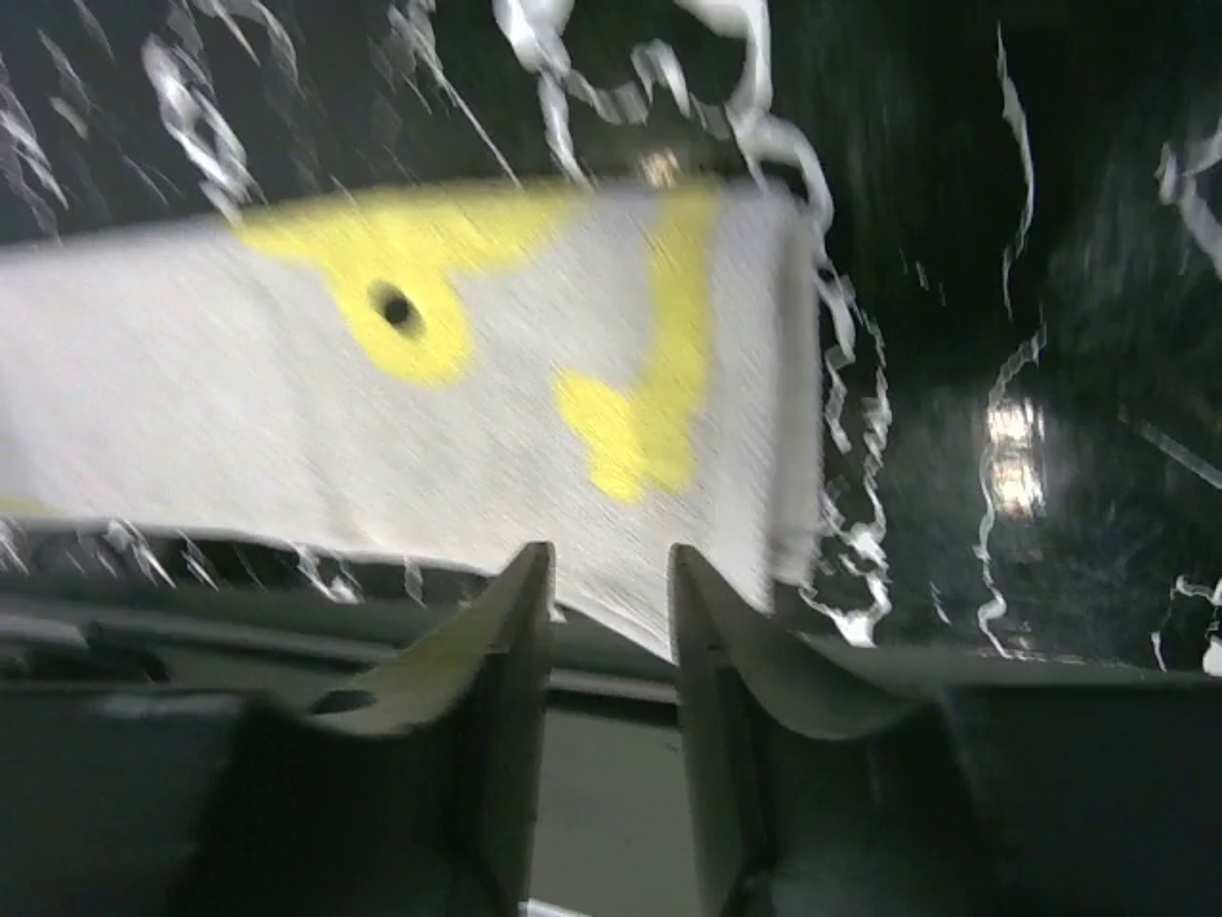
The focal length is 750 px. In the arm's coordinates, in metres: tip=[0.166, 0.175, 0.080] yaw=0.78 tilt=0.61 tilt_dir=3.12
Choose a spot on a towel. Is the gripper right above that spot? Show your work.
Towel: pixel (447, 373)
Where the gripper would land: (727, 433)
Offset right in the image ≈ -0.091 m
Offset up in the image ≈ 0.007 m
Image right, in the arm's axes = (cos(yaw), sin(yaw)) = (cos(0.78), sin(0.78)) = (0.711, 0.703)
Image up, in the arm's axes = (-sin(yaw), cos(yaw)) = (-0.703, 0.711)
Move = offset right · image right + offset up · image up = -0.091 · (0.711, 0.703) + 0.007 · (-0.703, 0.711) = (-0.070, -0.059) m
Target = tip + move = (0.166, 0.175) + (-0.070, -0.059) = (0.096, 0.116) m
Distance to move = √((-0.070)² + (-0.059)²) = 0.092 m
Lined up (within 0.02 m)? 0.092 ≥ 0.02, so no
